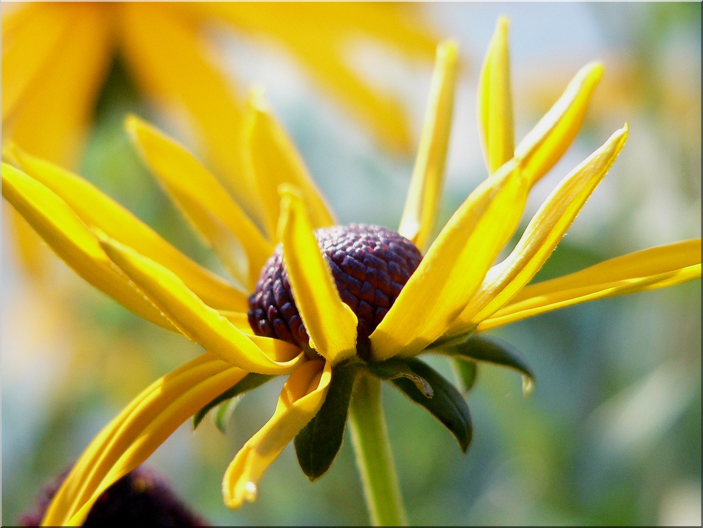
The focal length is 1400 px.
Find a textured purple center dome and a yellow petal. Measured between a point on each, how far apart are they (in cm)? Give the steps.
Textured purple center dome: pixel (353, 277), depth ~ 11.7 cm
Yellow petal: pixel (128, 229), depth ~ 12.5 cm
Difference across the image ~ 2.1 cm
Depth difference = 12.5 - 11.7 = 0.8 cm
Distance = sqrt(difference across the image**2 + depth difference**2) = sqrt(2.1**2 + 0.8**2) = 2.2 cm
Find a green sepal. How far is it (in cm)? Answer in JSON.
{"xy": [327, 425], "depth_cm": 10.5}
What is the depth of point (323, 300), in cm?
10.2
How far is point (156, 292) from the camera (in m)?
0.10
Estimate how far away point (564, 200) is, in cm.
10.3
